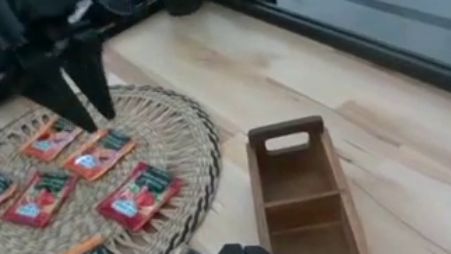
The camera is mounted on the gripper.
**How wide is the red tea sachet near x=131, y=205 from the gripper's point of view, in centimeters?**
7.6

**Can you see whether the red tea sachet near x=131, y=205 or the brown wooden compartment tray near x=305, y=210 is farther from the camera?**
red tea sachet

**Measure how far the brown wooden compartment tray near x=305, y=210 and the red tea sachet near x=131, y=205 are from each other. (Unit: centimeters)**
18.2

